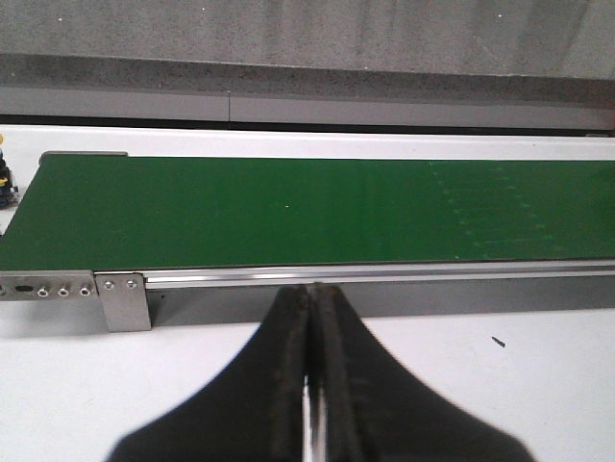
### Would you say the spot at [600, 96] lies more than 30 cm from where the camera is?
yes

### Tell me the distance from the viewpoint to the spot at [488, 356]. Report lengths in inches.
roughly 15.9 in

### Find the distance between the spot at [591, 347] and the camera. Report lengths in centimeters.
roughly 42.1 cm

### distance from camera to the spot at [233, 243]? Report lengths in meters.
roughly 0.383 m

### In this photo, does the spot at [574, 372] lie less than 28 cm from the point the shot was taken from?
no

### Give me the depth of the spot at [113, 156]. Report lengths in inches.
roughly 18.0 in

